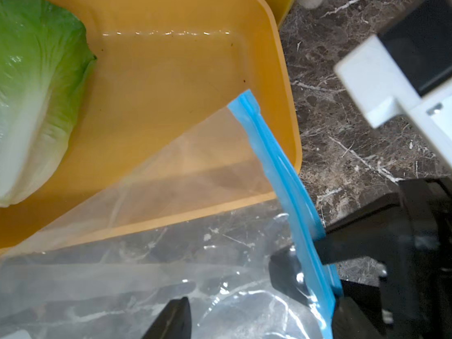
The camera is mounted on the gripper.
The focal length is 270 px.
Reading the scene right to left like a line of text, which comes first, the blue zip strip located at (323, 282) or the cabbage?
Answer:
the blue zip strip
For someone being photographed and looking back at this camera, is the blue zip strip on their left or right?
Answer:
left
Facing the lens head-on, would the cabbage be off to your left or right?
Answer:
right
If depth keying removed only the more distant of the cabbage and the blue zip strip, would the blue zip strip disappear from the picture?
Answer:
no
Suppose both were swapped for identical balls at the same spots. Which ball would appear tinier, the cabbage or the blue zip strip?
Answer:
the cabbage
